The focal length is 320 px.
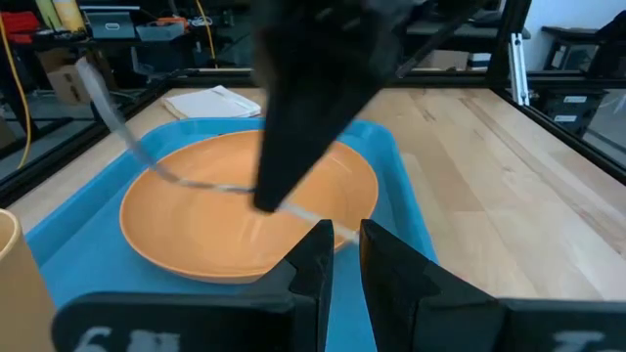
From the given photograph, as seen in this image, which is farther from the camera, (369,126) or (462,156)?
(369,126)

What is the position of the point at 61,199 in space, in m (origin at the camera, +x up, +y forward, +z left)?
(-0.024, 0.362, 0.295)

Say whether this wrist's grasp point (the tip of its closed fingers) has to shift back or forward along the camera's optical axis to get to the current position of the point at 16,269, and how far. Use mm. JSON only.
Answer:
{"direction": "forward", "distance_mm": 41}

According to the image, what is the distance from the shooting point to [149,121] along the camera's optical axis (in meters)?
0.559

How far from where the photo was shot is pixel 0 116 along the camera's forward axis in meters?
2.133

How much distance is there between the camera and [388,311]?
0.073m

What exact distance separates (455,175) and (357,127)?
0.162 meters

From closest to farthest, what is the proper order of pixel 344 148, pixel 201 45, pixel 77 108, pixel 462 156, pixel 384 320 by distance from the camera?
pixel 384 320 < pixel 344 148 < pixel 462 156 < pixel 201 45 < pixel 77 108

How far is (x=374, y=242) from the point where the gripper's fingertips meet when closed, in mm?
25

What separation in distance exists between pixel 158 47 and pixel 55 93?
1.665 m

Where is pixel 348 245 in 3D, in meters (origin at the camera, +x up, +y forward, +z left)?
(-0.062, 0.298, -0.031)

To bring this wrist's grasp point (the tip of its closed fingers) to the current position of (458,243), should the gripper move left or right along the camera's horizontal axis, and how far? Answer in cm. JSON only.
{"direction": "right", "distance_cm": 12.5}

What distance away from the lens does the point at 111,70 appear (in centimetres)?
271.5

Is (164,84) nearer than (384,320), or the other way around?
(384,320)

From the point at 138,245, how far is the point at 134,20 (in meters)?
1.832

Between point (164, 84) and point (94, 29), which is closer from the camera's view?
point (164, 84)

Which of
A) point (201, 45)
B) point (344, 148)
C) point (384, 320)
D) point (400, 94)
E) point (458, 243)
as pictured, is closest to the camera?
point (384, 320)

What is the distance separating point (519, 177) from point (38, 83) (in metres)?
3.805

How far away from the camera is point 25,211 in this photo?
1.130 ft

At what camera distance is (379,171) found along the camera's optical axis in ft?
1.352

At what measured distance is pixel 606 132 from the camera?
2350mm

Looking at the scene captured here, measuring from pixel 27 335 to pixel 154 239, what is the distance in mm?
129

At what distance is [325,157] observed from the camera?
0.398m

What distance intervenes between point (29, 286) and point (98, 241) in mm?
158

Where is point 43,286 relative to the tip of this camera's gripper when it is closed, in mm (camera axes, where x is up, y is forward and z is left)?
(-40, 65, 162)

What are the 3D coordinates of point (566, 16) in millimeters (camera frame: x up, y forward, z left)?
(1251, 2398, -1921)

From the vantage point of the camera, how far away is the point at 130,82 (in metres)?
2.766
